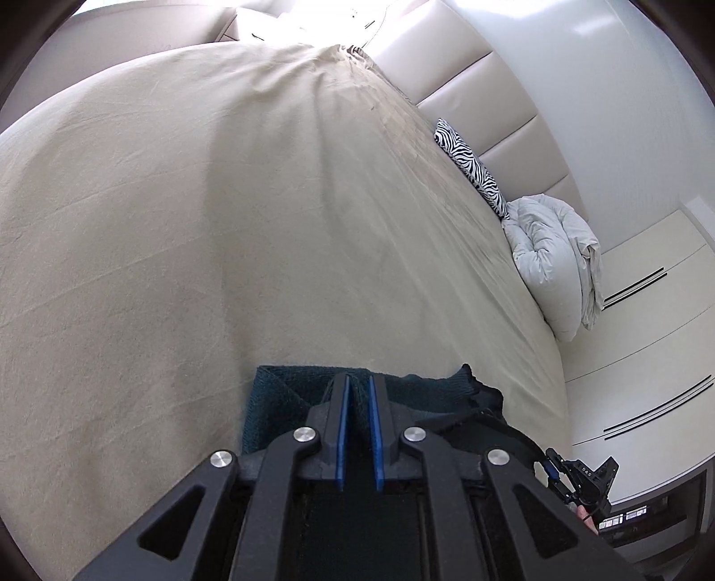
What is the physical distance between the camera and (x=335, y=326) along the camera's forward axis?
19.2 cm

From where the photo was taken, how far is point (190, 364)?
0.112 metres

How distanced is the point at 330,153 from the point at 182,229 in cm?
21.9

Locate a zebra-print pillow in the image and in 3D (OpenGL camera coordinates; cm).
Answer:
(471,165), at (55.0, 68.4, -109.6)

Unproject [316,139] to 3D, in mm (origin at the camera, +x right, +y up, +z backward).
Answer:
(-48, 201, -278)

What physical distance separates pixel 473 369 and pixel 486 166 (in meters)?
1.429

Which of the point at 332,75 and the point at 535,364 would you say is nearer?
the point at 332,75

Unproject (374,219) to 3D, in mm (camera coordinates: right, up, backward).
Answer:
(20, 99, -293)

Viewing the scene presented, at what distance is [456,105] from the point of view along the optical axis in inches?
41.83

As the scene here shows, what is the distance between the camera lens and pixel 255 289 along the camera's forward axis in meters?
0.155

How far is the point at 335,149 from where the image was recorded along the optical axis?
299mm

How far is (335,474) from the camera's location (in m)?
0.064

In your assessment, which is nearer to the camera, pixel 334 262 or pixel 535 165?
pixel 334 262

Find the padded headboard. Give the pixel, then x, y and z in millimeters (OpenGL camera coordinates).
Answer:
(482,89), at (656, 1140, -963)

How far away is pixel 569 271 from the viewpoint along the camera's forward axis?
88.7 cm

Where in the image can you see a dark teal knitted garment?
(277,402)

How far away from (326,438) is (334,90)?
1.895 ft

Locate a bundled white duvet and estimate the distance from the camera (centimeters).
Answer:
(554, 259), 88.4 centimeters

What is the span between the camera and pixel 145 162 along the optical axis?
4.76 inches

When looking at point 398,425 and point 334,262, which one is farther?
point 334,262

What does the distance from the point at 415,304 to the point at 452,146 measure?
1.133m

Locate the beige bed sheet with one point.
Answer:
[223, 224]
